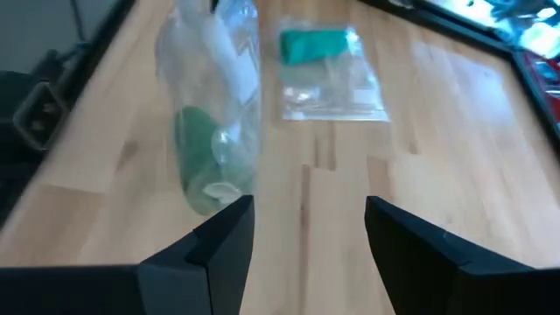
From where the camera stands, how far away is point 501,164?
0.445 metres

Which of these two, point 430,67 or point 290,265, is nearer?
point 290,265

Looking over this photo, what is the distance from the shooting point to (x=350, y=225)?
29.9cm

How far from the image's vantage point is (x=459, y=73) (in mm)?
540

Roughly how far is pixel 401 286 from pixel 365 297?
213 mm

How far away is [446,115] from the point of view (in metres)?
0.458

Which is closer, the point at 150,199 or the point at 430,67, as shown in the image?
the point at 150,199

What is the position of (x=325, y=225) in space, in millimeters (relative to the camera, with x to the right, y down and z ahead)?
(41, 67, 289)

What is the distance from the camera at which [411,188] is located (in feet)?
1.160

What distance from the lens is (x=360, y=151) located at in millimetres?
356

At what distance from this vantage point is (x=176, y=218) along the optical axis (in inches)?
9.66

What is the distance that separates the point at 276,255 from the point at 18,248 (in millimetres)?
193

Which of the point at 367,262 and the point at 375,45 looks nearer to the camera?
the point at 367,262

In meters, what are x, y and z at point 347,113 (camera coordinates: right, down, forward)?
(0.084, -0.062, 0.382)

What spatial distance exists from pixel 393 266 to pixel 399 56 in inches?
19.46

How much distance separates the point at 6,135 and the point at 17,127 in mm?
12

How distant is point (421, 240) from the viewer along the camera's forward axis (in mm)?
70
